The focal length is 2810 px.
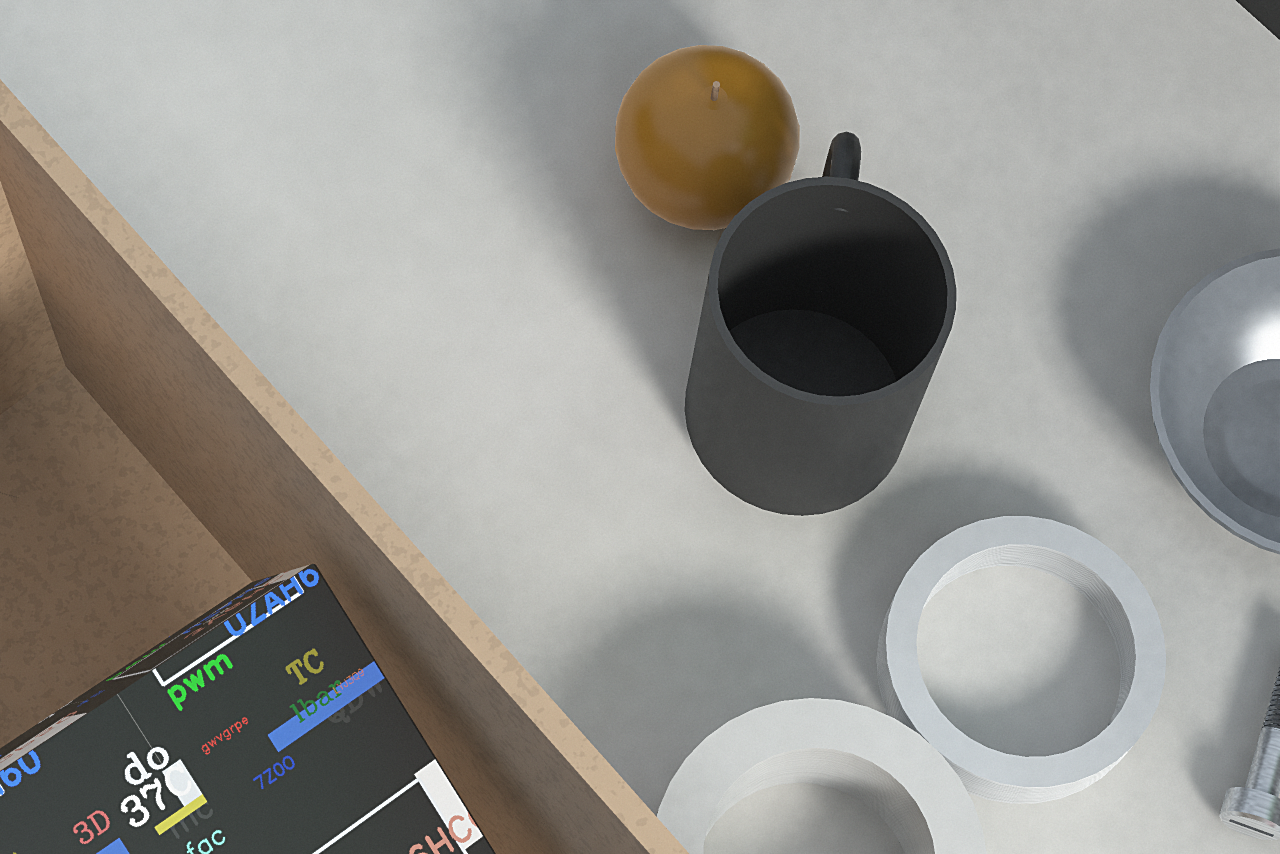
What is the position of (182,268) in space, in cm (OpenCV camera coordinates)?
(-16.7, -5.8, 102.5)

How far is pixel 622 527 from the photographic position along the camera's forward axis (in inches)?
39.34

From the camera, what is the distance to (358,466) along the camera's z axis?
3.287 feet

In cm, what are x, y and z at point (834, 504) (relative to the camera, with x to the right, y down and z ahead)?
(6.9, 2.8, 99.9)

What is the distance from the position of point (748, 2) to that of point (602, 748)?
0.981 feet

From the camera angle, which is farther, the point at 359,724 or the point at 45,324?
the point at 45,324

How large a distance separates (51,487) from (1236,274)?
427mm

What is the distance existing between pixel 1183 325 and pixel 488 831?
0.31 m

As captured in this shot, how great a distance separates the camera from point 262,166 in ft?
3.42

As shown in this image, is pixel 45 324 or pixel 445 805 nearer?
pixel 445 805

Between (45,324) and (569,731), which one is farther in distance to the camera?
(45,324)

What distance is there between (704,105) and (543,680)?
0.21 meters

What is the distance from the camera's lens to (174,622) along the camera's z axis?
974 millimetres

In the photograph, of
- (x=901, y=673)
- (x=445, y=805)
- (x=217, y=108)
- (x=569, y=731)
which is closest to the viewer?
(x=569, y=731)

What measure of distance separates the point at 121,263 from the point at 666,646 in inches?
10.84

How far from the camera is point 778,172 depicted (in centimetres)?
100.5

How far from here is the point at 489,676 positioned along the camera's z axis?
29.66 inches

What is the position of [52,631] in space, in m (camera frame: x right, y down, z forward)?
(-0.203, 0.071, 0.971)

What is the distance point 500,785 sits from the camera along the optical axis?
0.85 meters

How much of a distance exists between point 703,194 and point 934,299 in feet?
0.33

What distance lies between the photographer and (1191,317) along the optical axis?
100.7 centimetres

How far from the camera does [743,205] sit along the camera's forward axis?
39.57 inches

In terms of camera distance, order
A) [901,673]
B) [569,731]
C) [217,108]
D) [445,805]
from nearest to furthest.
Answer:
[569,731] → [445,805] → [901,673] → [217,108]
